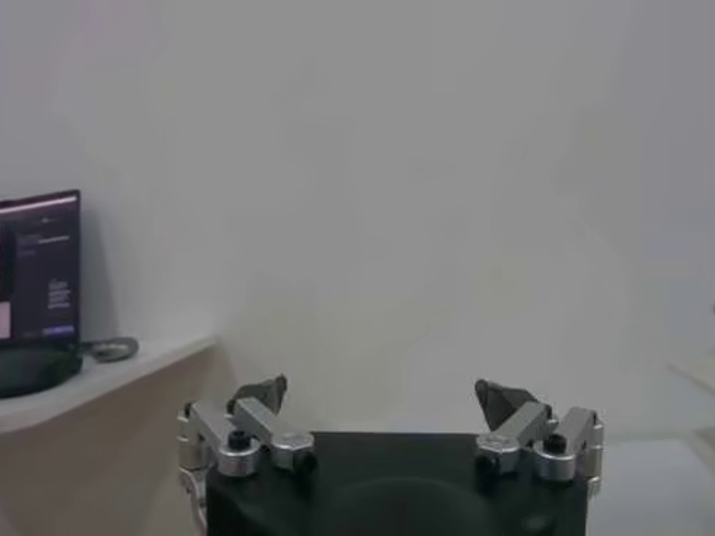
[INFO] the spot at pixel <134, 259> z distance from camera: 778mm
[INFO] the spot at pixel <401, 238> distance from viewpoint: 685mm
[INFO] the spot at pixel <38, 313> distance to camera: 747mm
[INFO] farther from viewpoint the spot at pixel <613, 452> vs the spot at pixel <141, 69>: the spot at pixel <141, 69>
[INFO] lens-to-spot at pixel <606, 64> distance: 616mm
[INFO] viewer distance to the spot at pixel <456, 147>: 661mm
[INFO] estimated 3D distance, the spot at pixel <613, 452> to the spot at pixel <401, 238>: 397mm
